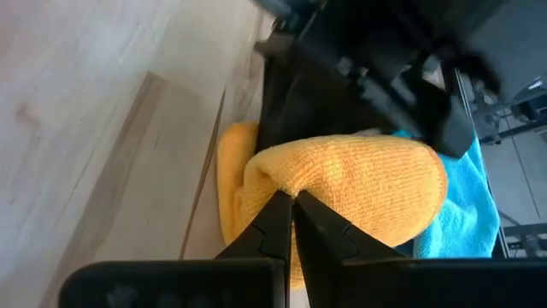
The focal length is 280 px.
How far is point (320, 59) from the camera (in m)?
0.11
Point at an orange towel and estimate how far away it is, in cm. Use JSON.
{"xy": [374, 175], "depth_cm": 12.2}
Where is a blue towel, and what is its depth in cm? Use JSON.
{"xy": [460, 234], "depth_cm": 27.0}
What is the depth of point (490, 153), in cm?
333.7
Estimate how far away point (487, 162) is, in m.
3.24
